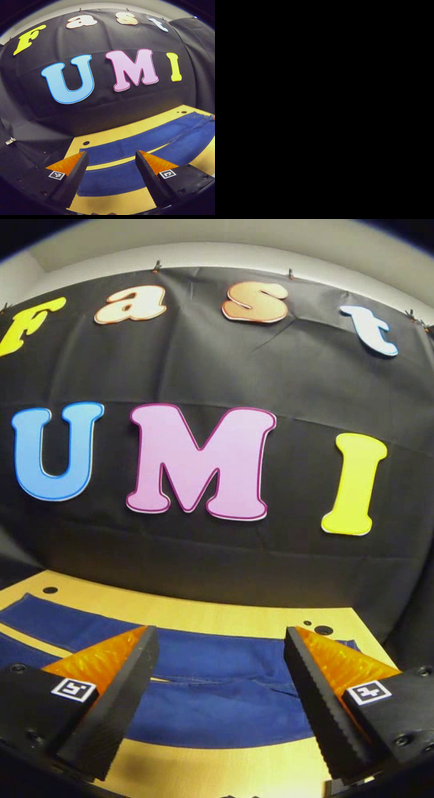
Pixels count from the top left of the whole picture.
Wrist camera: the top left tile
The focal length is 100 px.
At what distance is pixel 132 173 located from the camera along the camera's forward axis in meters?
0.27

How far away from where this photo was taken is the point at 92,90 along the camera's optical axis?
0.59 metres

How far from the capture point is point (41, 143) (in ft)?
1.85

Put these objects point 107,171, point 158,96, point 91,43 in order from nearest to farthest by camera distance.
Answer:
point 107,171 → point 91,43 → point 158,96

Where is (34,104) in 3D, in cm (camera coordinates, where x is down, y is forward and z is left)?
(-2.8, 53.8, 52.3)

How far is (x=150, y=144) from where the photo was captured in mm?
415

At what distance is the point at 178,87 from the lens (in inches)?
27.48

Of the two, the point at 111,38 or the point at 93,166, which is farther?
the point at 111,38

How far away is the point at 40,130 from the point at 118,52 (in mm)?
854

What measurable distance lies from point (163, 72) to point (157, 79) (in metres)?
0.12

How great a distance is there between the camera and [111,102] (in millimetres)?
644

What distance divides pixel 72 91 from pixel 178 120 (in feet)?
2.51

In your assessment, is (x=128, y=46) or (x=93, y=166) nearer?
(x=93, y=166)

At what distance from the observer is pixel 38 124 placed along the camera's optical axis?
0.58m

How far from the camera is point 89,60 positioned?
1.712 feet

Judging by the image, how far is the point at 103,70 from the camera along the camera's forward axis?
1.851 ft

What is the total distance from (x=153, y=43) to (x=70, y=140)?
1.12m

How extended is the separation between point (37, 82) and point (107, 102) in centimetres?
52.3

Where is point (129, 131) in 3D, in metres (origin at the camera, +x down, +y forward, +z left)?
(0.187, 0.614, -0.146)

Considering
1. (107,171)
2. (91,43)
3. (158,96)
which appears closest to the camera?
(107,171)

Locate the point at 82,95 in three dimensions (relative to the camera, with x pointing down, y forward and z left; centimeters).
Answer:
(-8.4, 57.9, 16.0)

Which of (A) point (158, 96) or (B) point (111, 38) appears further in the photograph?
(A) point (158, 96)

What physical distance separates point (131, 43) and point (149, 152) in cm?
79.0
